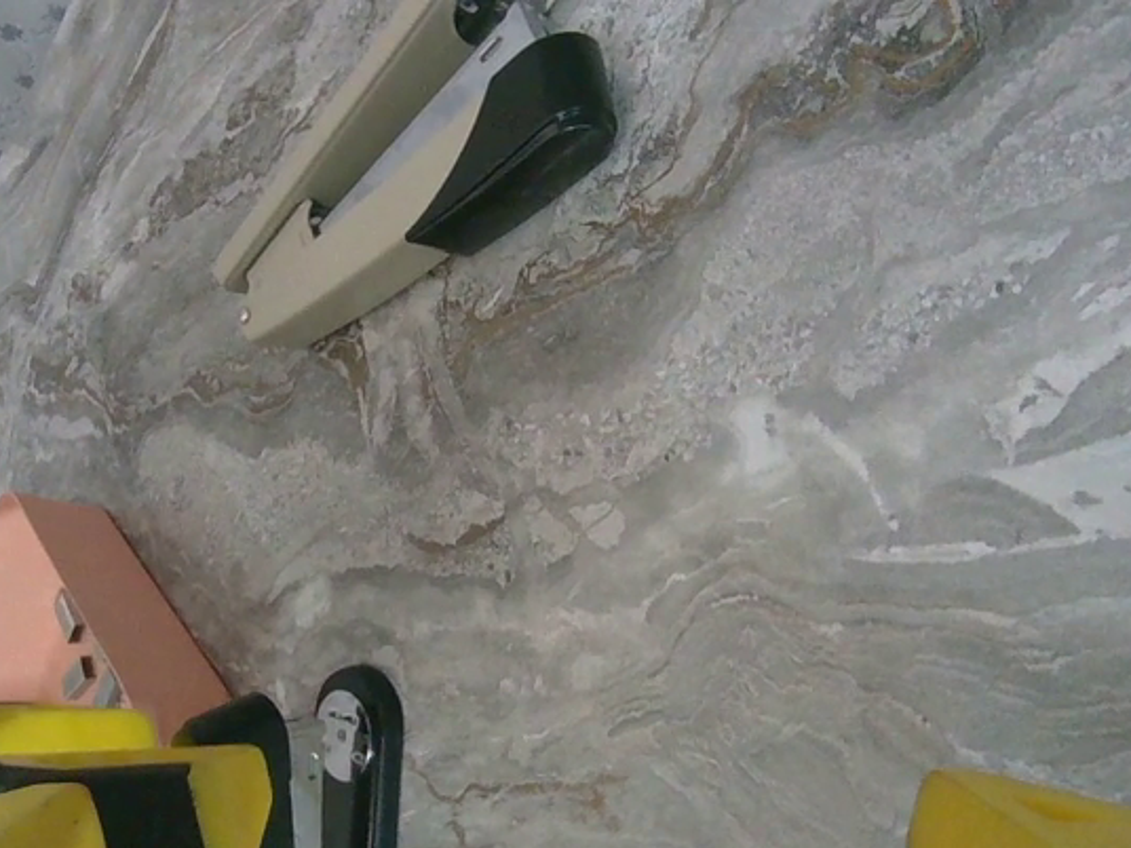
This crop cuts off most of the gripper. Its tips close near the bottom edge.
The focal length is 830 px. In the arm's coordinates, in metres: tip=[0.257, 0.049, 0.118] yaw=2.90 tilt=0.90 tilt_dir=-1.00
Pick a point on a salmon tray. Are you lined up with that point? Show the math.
Salmon tray: at (140, 636)
Spot straight below the gripper: (847, 721)
Error right in the picture ≈ -0.260 m
Error up in the picture ≈ 0.017 m
Picture right, in the arm's axes = (cos(yaw), sin(yaw)) = (cos(2.90), sin(2.90)) = (-0.971, 0.239)
Picture up, in the arm's axes = (-sin(yaw), cos(yaw)) = (-0.239, -0.971)
Move = error right × picture right + error up × picture up = -0.260 × (-0.971, 0.239) + 0.017 × (-0.239, -0.971) = (0.248, -0.079) m
New position = tip + move = (0.257, 0.049) + (0.248, -0.079) = (0.505, -0.030) m
Distance to move = √(0.248² + (-0.079)²) = 0.260 m
Lined up (within 0.02 m)? 0.260 ≥ 0.02, so no
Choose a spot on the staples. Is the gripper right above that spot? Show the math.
Staples: at (79, 673)
Spot straight below the gripper: (847, 721)
Error right in the picture ≈ -0.360 m
Error up in the picture ≈ -0.001 m
Picture right, in the arm's axes = (cos(yaw), sin(yaw)) = (cos(2.90), sin(2.90)) = (-0.971, 0.239)
Picture up, in the arm's axes = (-sin(yaw), cos(yaw)) = (-0.239, -0.971)
Move = error right × picture right + error up × picture up = -0.360 × (-0.971, 0.239) + (-0.001) × (-0.239, -0.971) = (0.350, -0.085) m
New position = tip + move = (0.257, 0.049) + (0.350, -0.085) = (0.607, -0.036) m
Distance to move = √(0.350² + (-0.085)²) = 0.360 m
Lined up (within 0.02 m)? 0.360 ≥ 0.02, so no
